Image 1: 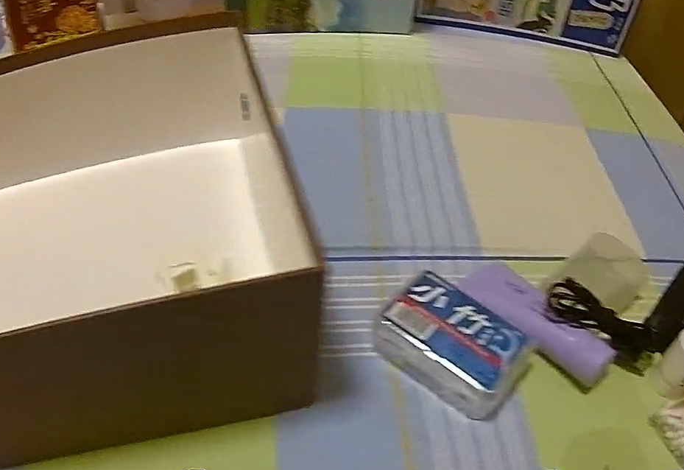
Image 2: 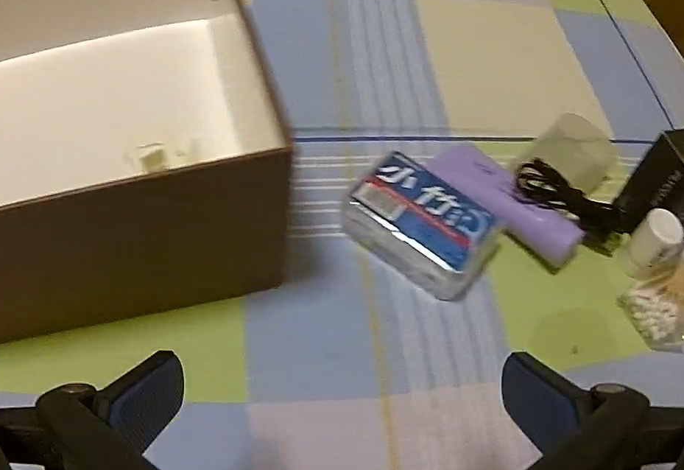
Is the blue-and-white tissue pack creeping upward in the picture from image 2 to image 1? no
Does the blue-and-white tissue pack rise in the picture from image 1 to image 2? yes
